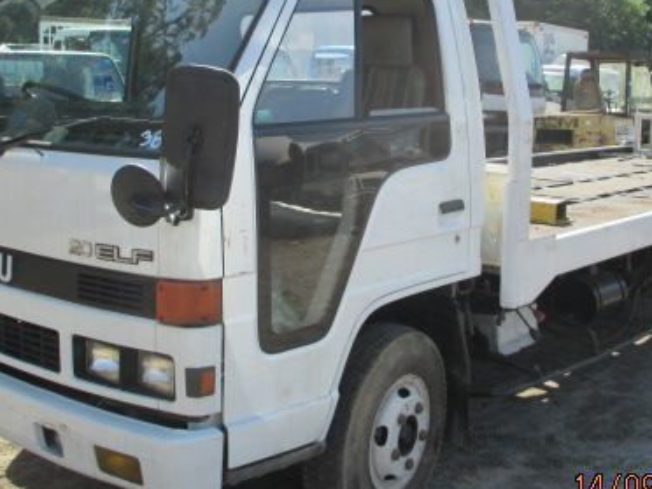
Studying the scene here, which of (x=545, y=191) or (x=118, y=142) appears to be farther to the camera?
(x=545, y=191)

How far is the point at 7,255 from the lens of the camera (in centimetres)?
311

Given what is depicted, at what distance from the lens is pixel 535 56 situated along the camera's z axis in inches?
509

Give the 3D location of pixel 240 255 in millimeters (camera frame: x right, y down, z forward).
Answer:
(-258, 30, 2780)

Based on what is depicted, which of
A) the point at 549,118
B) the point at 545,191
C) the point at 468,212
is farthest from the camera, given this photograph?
the point at 549,118

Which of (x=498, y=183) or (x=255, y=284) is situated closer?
(x=255, y=284)

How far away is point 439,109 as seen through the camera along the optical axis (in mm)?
3528

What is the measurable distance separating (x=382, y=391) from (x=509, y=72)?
4.59 feet

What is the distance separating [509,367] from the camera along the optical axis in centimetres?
465

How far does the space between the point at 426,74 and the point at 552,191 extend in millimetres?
2724

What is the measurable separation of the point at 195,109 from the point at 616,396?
368 centimetres

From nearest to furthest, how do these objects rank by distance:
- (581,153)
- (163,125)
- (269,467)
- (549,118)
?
(163,125)
(269,467)
(581,153)
(549,118)

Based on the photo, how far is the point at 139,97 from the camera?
3.00 meters

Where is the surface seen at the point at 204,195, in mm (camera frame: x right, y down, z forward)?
(-335, -136, 2508)

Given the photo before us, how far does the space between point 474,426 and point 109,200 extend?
8.72 feet

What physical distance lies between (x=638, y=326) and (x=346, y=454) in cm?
342

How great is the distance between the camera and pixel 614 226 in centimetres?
443

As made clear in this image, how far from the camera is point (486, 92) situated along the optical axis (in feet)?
22.3

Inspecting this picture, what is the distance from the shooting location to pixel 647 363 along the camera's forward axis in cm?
585

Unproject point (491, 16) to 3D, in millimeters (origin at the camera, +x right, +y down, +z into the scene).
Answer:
(699, -961, 3746)

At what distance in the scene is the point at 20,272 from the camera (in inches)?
121

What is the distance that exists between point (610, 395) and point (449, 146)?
242 cm

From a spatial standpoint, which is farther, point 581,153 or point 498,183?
point 581,153
